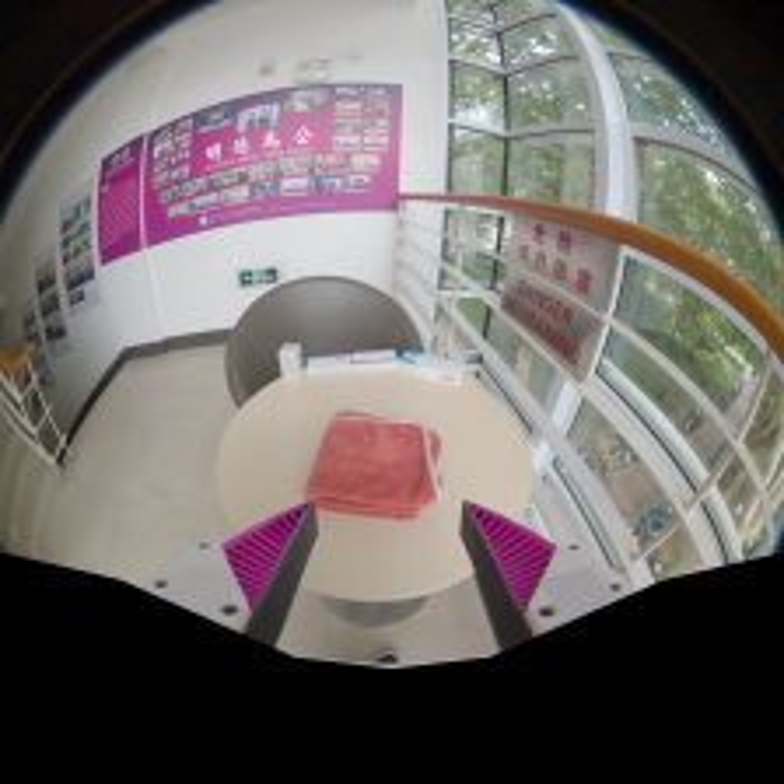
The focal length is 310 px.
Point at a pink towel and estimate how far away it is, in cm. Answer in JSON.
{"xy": [365, 463], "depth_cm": 45.4}
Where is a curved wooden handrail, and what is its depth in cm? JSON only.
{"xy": [607, 225], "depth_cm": 38.3}
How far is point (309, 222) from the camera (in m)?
2.04
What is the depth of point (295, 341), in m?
1.27
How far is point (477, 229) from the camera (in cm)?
236.9
